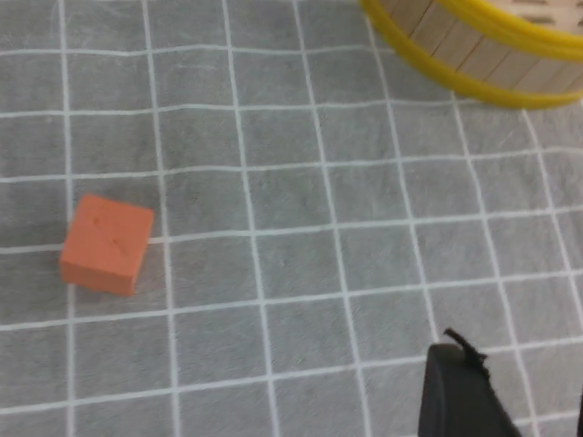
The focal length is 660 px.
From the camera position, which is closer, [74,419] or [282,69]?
[74,419]

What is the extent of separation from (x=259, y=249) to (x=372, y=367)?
9.0 cm

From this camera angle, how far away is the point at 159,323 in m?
0.338

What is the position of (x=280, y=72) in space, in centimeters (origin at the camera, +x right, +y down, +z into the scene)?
(-0.7, -9.2, 41.6)

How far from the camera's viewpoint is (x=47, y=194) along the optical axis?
35.1cm

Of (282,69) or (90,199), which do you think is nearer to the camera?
(90,199)

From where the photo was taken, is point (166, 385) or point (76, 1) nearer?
point (166, 385)

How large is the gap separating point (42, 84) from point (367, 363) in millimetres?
241

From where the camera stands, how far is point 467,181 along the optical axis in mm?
421

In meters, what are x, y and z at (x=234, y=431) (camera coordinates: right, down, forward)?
(-0.029, 0.106, 0.327)

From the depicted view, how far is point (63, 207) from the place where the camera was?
0.350 m

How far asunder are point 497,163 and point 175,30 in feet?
0.727

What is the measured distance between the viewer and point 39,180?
0.353 meters

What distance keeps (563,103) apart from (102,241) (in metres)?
0.325

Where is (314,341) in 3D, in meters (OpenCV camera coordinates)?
(0.012, 0.067, 0.356)

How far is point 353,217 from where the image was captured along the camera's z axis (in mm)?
391

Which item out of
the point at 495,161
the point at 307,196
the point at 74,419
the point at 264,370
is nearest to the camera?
the point at 74,419

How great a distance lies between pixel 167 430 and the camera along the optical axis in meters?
0.319

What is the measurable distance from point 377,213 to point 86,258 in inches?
6.83

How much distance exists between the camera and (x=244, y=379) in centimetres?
33.8

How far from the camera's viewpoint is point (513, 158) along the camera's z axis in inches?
17.21

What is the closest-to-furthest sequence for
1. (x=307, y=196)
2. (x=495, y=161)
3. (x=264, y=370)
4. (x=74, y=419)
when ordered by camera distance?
(x=74, y=419)
(x=264, y=370)
(x=307, y=196)
(x=495, y=161)

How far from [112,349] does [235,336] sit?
6.3 cm
